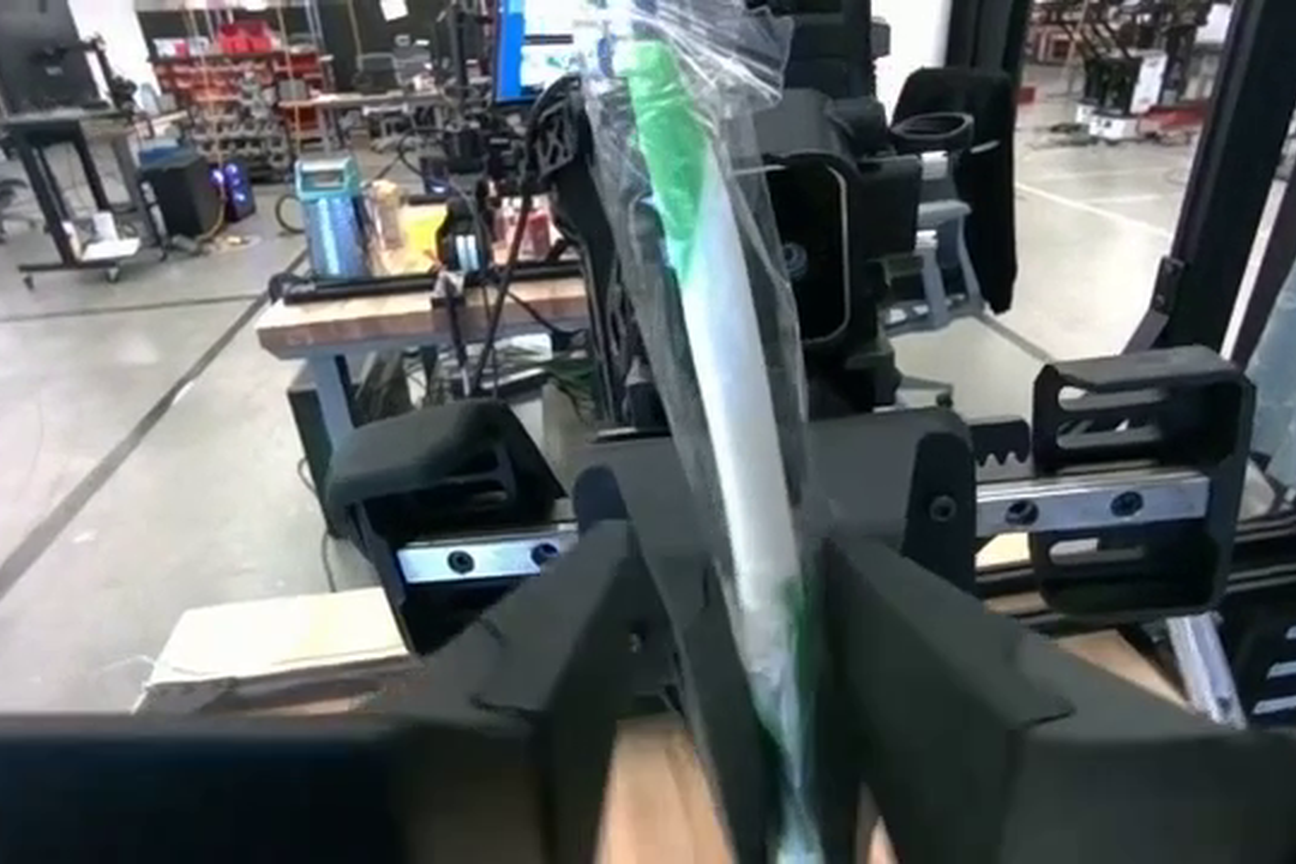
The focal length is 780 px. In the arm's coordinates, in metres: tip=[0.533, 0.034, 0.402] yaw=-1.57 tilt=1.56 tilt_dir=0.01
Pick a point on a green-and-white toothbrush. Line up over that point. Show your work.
Green-and-white toothbrush: at (716, 385)
Where the gripper would land: (736, 645)
Error right in the picture: about -0.001 m
Error up in the picture: about -0.005 m, ignoring height (the point only appears above the landing spot because of the viewpoint)
Picture right, in the arm's axes = (cos(yaw), sin(yaw)) = (cos(-1.57), sin(-1.57)) = (0.001, -1.000)
Picture up, in the arm's axes = (-sin(yaw), cos(yaw)) = (1.000, 0.001)
Move = error right * picture right + error up * picture up = -0.001 * (0.001, -1.000) + (-0.005) * (1.000, 0.001) = (-0.005, 0.001) m
New position = tip + move = (0.533, 0.034) + (-0.005, 0.001) = (0.528, 0.035) m
Length of the move = sqrt((-0.005)^2 + 0.001^2) = 0.005 m
Already lined up (within 0.02 m)? 0.005 < 0.02, so yes
